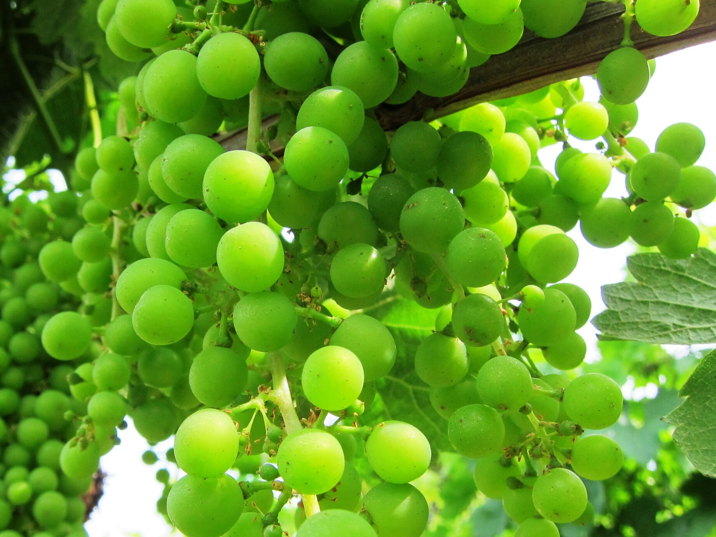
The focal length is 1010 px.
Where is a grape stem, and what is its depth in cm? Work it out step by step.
Location: (283, 396)
Endpoints: (273, 353), (307, 513)
Span in pixels = sqrt((307 - 273)**2 + (513 - 353)**2) = 164 px
True span ~ 3.0 cm
Distance from the camera = focal length * true span / span in pixels = 1010 * 3.0 / 164 = 18.5 cm
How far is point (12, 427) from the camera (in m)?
0.31
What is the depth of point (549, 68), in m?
0.22
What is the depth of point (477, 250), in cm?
19.0
